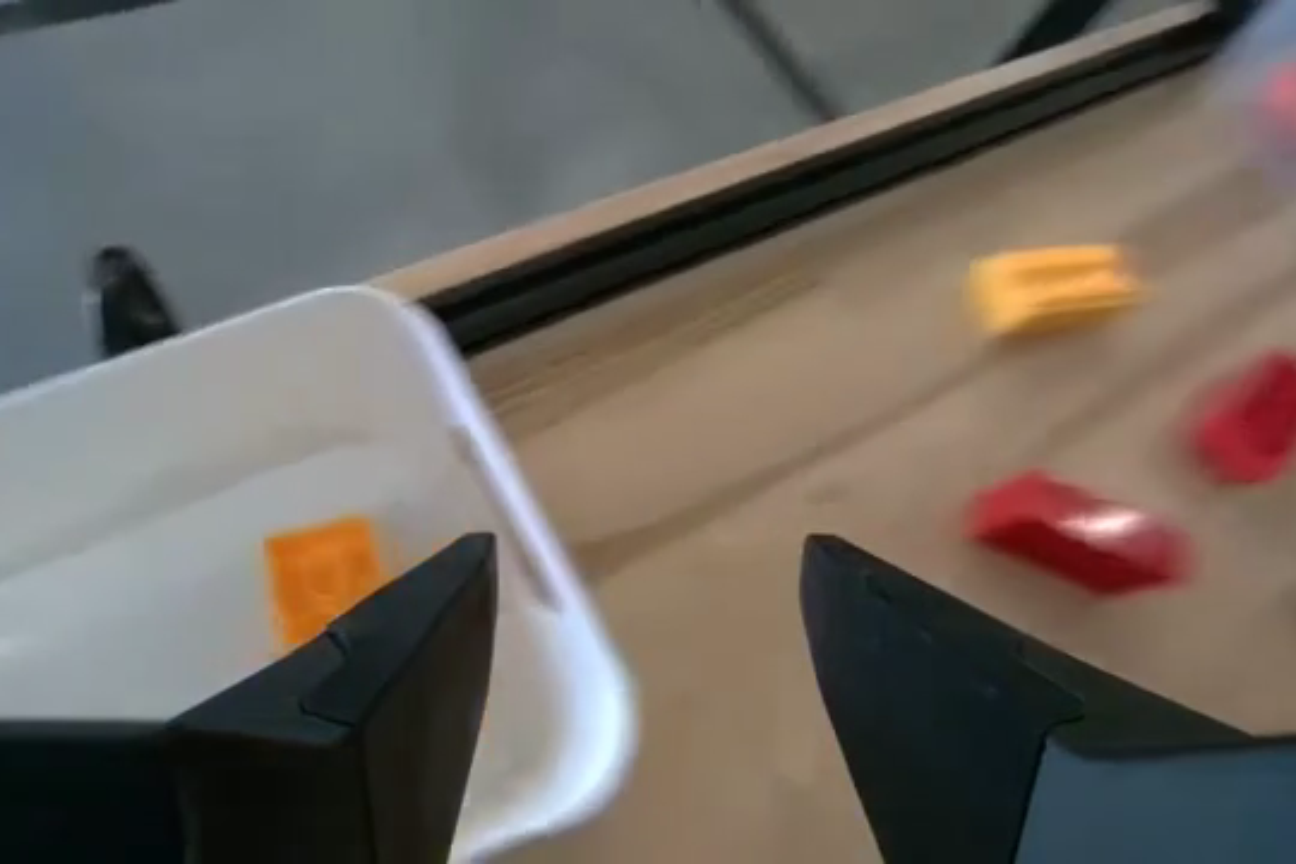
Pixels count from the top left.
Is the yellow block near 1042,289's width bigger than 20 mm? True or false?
true

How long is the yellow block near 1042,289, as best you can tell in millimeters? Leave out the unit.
69

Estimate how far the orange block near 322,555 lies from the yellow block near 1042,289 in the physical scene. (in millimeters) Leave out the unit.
305

